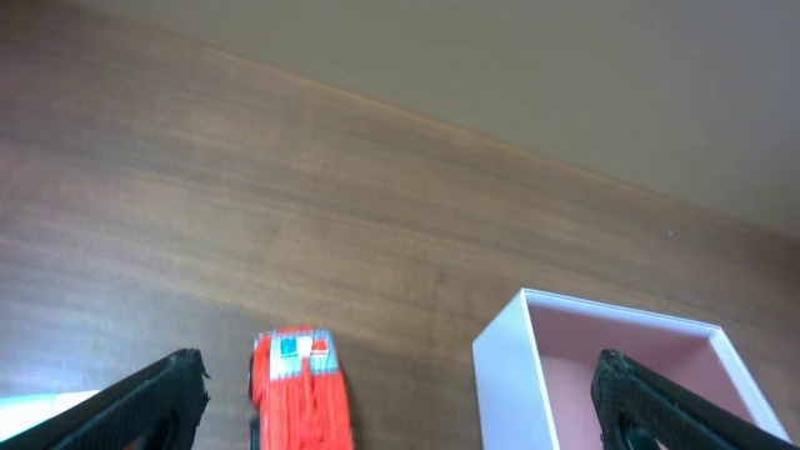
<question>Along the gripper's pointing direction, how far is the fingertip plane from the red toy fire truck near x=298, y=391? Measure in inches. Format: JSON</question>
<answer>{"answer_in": 3.8}</answer>
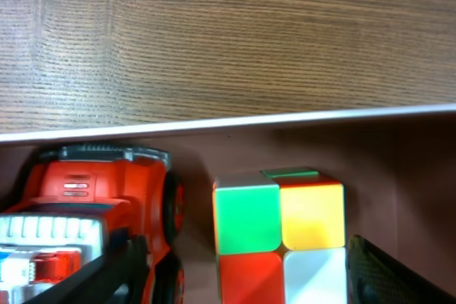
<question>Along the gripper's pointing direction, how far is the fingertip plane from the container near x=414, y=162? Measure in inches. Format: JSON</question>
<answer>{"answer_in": 2.5}</answer>
